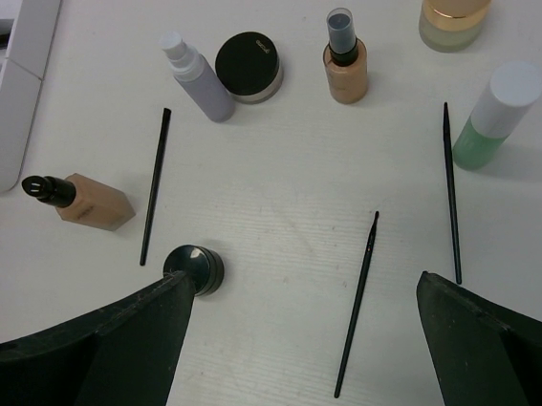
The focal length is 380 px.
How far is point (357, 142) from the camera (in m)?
0.347
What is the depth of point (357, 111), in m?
0.352
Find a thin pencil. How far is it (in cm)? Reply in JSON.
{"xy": [373, 231], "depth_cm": 33.0}
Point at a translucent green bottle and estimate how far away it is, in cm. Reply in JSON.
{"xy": [514, 86], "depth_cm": 21.5}
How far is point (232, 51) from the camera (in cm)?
35.6
